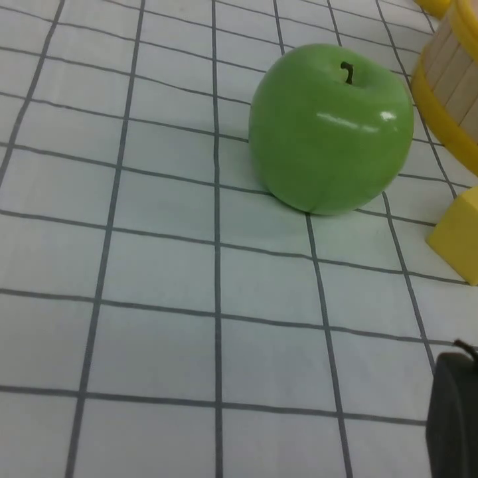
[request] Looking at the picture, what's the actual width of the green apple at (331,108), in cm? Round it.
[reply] Edge to edge, the green apple at (331,108) spans 8cm.
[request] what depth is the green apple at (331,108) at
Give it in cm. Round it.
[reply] The camera sees the green apple at (331,108) at a depth of 26cm.
